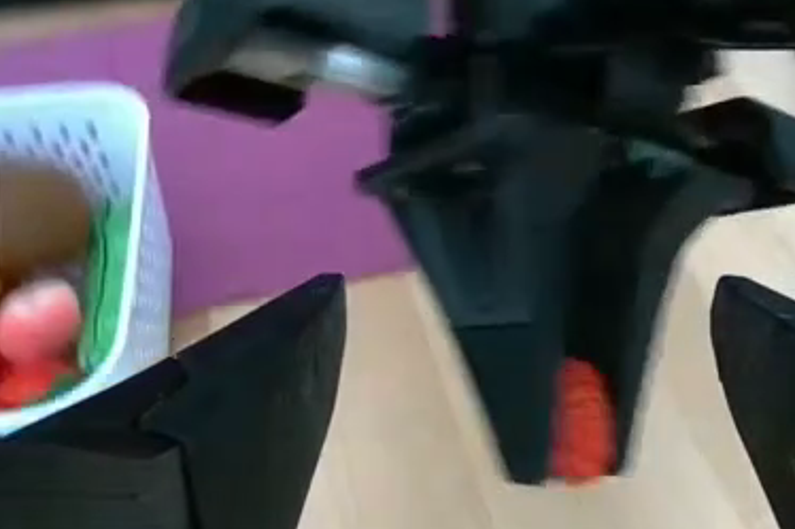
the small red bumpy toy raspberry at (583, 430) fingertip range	0.06 meters
